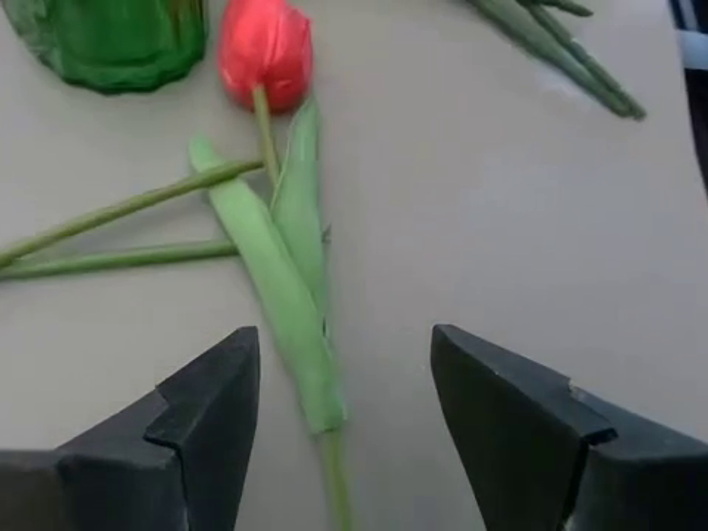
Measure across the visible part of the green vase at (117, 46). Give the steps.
Real span ≈ 5.9 cm
Edges: (27, 46), (205, 46)
Span in the image = 205 - 27 = 178 px
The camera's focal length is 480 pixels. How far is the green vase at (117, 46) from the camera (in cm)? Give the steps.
Distance from the camera = focal length * real span / span in the image = 480 * 5.9 / 178 = 15.9 cm
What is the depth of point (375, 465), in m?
0.125
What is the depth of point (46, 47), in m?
0.154
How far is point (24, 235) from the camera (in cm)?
14.0
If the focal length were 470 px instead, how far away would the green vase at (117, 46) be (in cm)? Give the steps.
Distance from the camera = focal length * real span / span in the image = 470 * 5.9 / 178 = 15.6 cm
